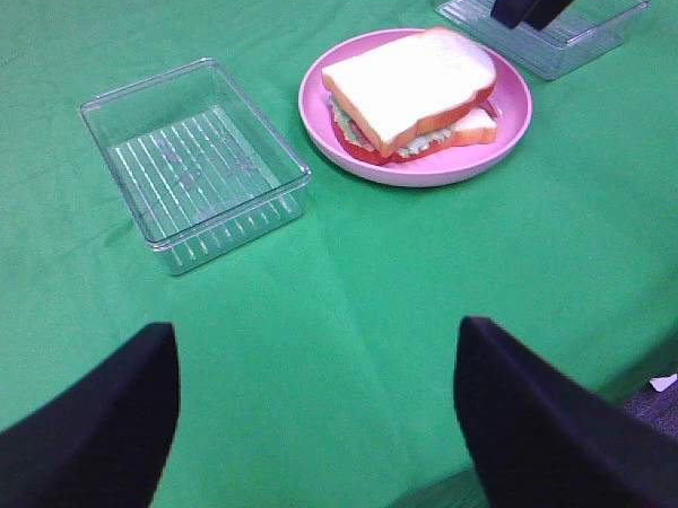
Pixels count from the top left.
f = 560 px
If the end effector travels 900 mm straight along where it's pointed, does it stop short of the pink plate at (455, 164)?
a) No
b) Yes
a
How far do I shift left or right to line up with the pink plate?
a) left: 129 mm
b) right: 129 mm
b
